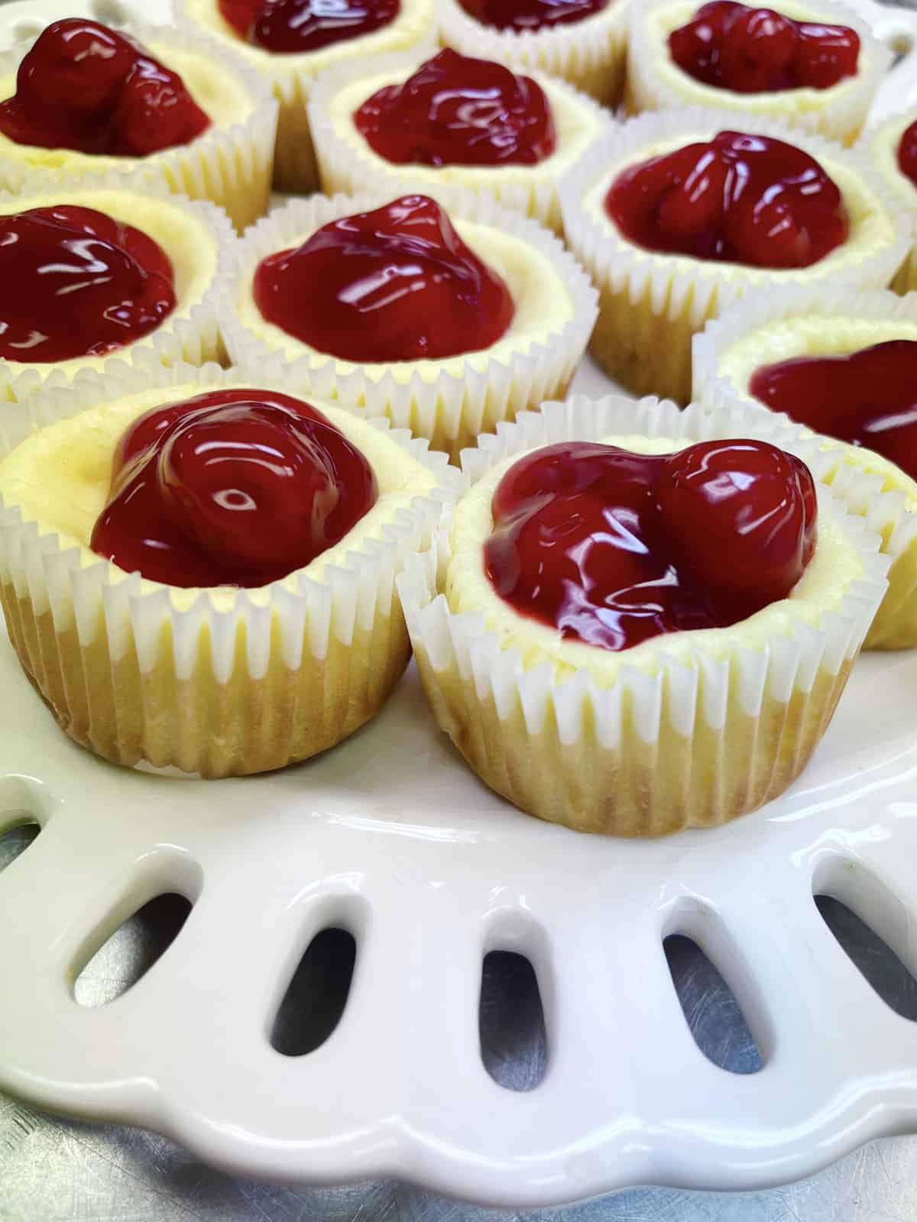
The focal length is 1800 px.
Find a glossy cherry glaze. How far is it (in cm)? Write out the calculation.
Pixel: (648, 538)
Edges: (484, 553), (814, 523)
Apparent size = √((814 - 484)² + (553 - 523)²) = 331 px
Physical size ≈ 4.7 cm
Distance = focal length × physical size / apparent size = 1800 × 4.7 / 331 = 25.6 cm
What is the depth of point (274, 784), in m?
0.270
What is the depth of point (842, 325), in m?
0.319
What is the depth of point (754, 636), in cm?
25.0
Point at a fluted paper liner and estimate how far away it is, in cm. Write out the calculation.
Pixel: (652, 696)
Edges: (417, 657), (843, 686)
Apparent size = √((843 - 417)² + (686 - 657)²) = 427 px
Physical size ≈ 6.1 cm
Distance = focal length × physical size / apparent size = 1800 × 6.1 / 427 = 25.7 cm
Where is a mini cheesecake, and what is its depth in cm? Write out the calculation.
Pixel: (642, 615)
Edges: (426, 688), (877, 538)
Apparent size = √((877 - 426)² + (688 - 538)²) = 475 px
Physical size ≈ 6.8 cm
Distance = focal length × physical size / apparent size = 1800 × 6.8 / 475 = 25.8 cm
